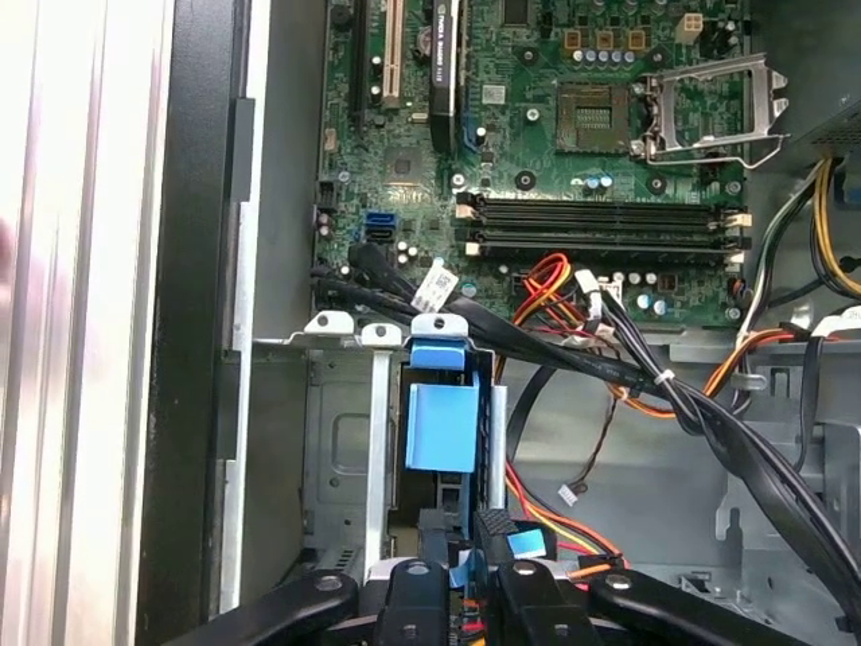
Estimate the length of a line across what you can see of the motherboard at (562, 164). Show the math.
Physical span ≈ 24.1 cm
Opposite edges: (320, 164), (740, 164)
Apparent span = 740 - 320 = 420 px
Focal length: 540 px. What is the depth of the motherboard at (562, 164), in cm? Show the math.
Depth = focal length × physical span / apparent span = 540 × 24.1 / 420 = 31.0 cm
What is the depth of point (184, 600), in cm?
14.7
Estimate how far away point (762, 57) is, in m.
0.280
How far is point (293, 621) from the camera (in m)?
0.093
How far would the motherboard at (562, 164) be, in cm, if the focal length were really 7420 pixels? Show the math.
Depth = focal length × physical span / apparent span = 7420 × 24.1 / 420 = 425.8 cm
